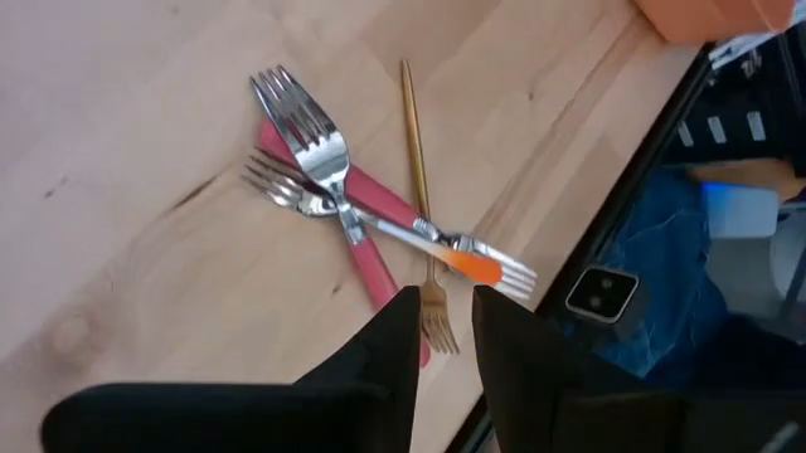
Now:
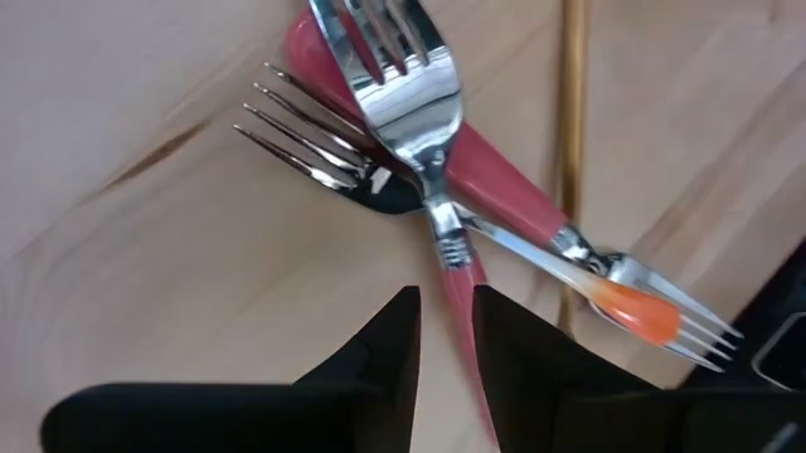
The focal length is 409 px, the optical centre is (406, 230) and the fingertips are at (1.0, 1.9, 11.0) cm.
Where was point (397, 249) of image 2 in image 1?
[324, 237]
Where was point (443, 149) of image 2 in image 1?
[343, 180]
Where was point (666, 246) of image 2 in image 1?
[494, 229]
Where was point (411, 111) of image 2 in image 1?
[324, 163]
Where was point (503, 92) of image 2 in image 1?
[373, 150]
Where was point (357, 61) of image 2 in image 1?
[296, 140]
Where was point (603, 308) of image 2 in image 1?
[456, 268]
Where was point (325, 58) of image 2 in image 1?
[280, 139]
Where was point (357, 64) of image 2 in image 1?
[296, 142]
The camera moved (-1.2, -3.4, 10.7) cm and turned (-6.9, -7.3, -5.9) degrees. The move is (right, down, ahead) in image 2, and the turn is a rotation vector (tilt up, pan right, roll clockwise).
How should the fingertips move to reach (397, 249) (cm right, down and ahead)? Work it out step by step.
In image 1: (324, 237)
Lens distortion: small
Corrected for the turn = (324, 237) rotated by (6.9, 7.3, 5.9) degrees = (379, 182)
Parallax in y = 182 − 249 = -67 px
Pixels from centre = 182 − 230 = -48 px
Depth = (focal length × move down − pixels from centre × move ahead) / parallax = (409 × (-3.4) − (-48) × 10.7) / (-67) = (-1390.6 − (-513.6)) / (-67) = -877 / (-67) = 13.1 cm
Right of the camera = (x − centre x) × depth / focal length = (397 − 406) × 13.1 / 409 = -0.3 cm
Down from the camera = (y − centre y) × depth / focal length = (249 − 230) × 13.1 / 409 = 0.6 cm
From the fingertips = (right, down, depth) − fingertips = (-0.3, 0.6, 13.1) − (1.0, 1.9, 11.0) = (-1.3, -1.3, 2.1) cm
Is that point where the fingertips would close? no
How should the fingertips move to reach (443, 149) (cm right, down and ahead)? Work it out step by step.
In image 1: (343, 180)
Lens distortion: small
Corrected for the turn = (343, 180) rotated by (6.9, 7.3, 5.9) degrees = (403, 126)
Parallax in x = 403 − 443 = -40 px
Pixels from centre = 403 − 406 = -3 px
Depth = (focal length × move right − pixels from centre × move ahead) / parallax = (409 × (-1.2) − (-3) × 10.7) / (-40) = (-490.8 − (-32.1)) / (-40) = -458.7 / (-40) = 11.5 cm
Right of the camera = (x − centre x) × depth / focal length = (443 − 406) × 11.5 / 409 = 1.0 cm
Down from the camera = (y − centre y) × depth / focal length = (149 − 230) × 11.5 / 409 = -2.3 cm
From the fingertips = (right, down, depth) − fingertips = (1.0, -2.3, 11.5) − (1.0, 1.9, 11.0) = (0.0, -4.2, 0.5) cm
Is that point where the fingertips would close? no
